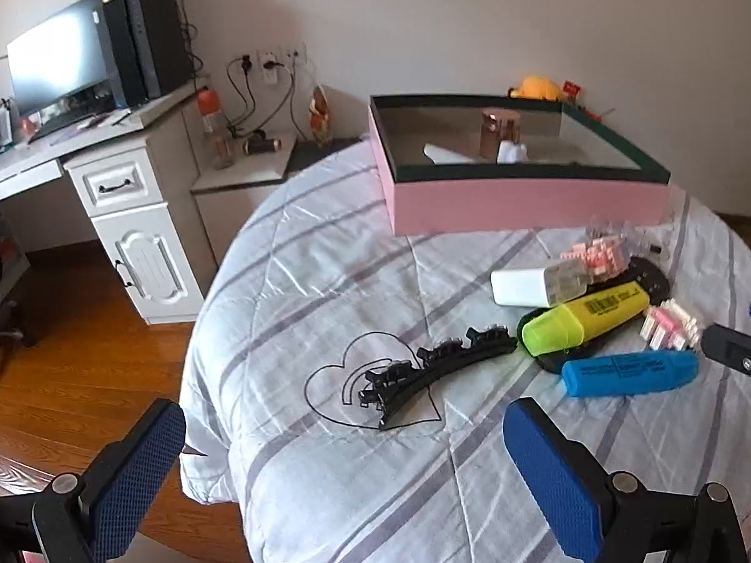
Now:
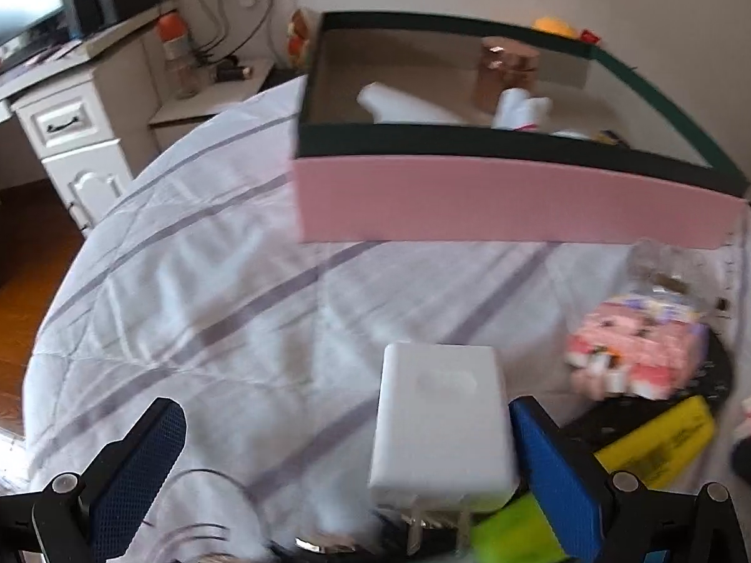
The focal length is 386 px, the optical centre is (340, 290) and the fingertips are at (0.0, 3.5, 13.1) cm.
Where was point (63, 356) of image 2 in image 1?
[249, 299]
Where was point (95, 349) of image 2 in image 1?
[277, 291]
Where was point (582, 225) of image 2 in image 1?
[554, 215]
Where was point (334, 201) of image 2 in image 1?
[415, 210]
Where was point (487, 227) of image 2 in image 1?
[499, 221]
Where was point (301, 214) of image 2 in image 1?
[394, 219]
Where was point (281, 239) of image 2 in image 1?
[382, 234]
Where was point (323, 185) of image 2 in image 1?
[409, 200]
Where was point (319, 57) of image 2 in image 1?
[381, 129]
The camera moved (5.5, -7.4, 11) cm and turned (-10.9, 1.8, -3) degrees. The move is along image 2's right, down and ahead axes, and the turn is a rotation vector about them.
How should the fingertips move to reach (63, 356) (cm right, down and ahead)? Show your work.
Match in image 1: (249, 299)
Lens distortion: too large to triangulate
Depth by eye ≈ 13.6 cm
Right of the camera ≈ -12.2 cm
Down from the camera ≈ 2.9 cm
Offset = (right, down, depth) - fingertips = (-12.2, 2.9, 13.6) - (0.0, 3.5, 13.1) = (-12.2, -0.6, 0.5) cm
Is that point where the fingertips would close? no
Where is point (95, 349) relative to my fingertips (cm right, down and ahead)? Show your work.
Match in image 1: (277, 291)
Lens distortion: too large to triangulate
Depth by eye ≈ 13.8 cm
Right of the camera ≈ -10.3 cm
Down from the camera ≈ 2.5 cm
Offset = (right, down, depth) - fingertips = (-10.3, 2.5, 13.8) - (0.0, 3.5, 13.1) = (-10.3, -1.0, 0.7) cm
Is that point where the fingertips would close? no
